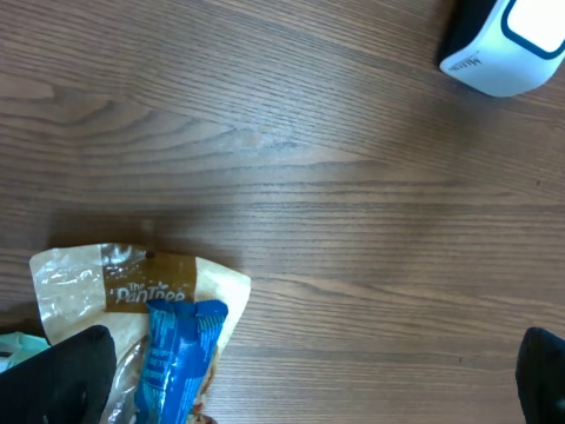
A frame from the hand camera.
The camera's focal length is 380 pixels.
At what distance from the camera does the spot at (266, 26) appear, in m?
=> Approximately 0.315 meters.
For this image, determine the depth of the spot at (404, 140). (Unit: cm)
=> Somewhere near 36.2 centimeters.
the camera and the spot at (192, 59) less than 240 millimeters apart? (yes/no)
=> No
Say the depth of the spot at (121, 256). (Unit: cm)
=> Close to 30.9 centimeters.
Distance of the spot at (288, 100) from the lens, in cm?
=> The camera is 32.9 centimeters from the spot at (288, 100).
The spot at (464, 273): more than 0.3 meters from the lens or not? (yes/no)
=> Yes
